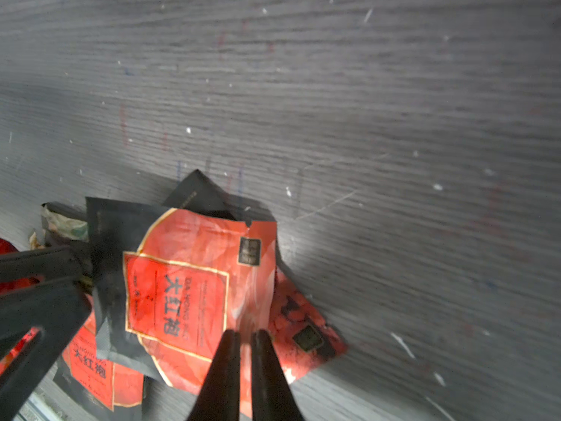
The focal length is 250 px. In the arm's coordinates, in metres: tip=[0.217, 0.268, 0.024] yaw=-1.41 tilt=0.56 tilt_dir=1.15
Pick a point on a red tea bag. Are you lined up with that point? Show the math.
Red tea bag: pixel (183, 282)
Going straight down, the gripper lands at: (255, 340)
Error right in the image ≈ -0.029 m
Error up in the image ≈ 0.018 m
Image right, in the arm's axes = (cos(yaw), sin(yaw)) = (cos(-1.41), sin(-1.41)) = (0.160, -0.987)
Image up, in the arm's axes = (-sin(yaw), cos(yaw)) = (0.987, 0.160)
Move = error right × image right + error up × image up = -0.029 × (0.160, -0.987) + 0.018 × (0.987, 0.160) = (0.013, 0.032) m
New position = tip + move = (0.217, 0.268) + (0.013, 0.032) = (0.230, 0.300) m
Distance to move = √(0.013² + 0.032²) = 0.035 m
Lined up (within 0.02 m)? 0.035 ≥ 0.02, so no
